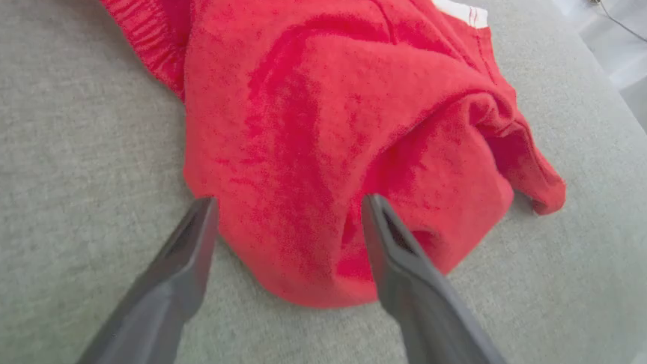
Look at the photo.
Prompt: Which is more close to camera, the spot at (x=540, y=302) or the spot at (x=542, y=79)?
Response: the spot at (x=540, y=302)

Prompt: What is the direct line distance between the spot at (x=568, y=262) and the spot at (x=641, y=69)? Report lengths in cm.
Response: 186.4 cm

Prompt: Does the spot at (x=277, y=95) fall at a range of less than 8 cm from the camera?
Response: no

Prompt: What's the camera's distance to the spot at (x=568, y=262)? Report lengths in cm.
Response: 24.0 cm

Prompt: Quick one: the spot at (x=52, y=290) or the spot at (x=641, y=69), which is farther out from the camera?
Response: the spot at (x=641, y=69)

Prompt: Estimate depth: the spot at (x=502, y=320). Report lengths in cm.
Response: 19.0 cm

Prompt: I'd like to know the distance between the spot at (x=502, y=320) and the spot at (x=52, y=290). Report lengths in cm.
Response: 19.4 cm

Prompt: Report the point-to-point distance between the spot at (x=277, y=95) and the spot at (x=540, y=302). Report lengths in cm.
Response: 18.3 cm

